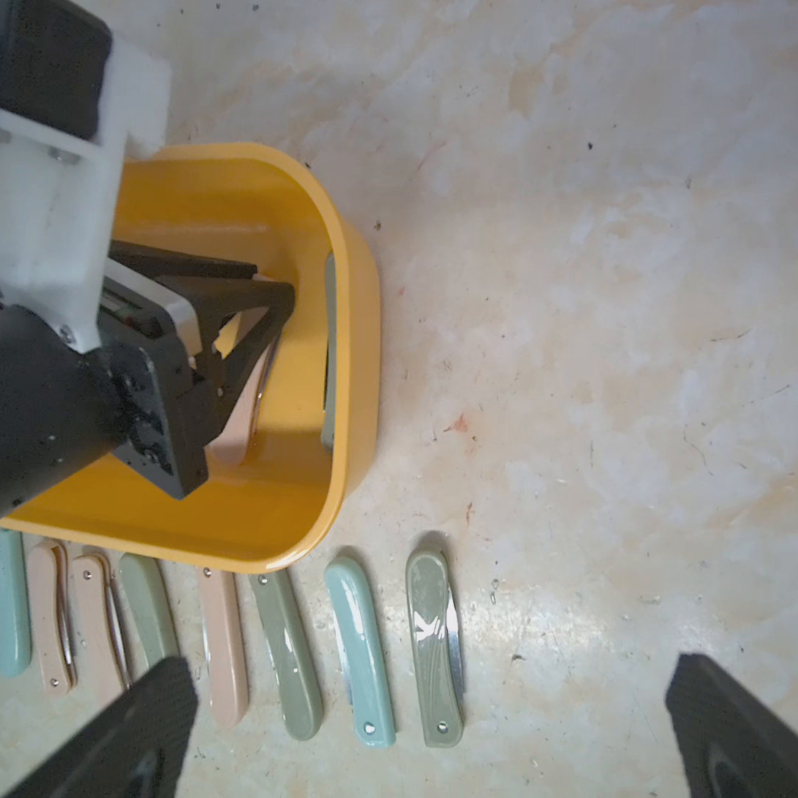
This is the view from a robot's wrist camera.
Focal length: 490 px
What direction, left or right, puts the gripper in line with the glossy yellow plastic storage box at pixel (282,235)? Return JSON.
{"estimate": "left"}
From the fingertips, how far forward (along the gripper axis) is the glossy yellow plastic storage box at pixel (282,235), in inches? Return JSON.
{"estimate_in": 7.7}
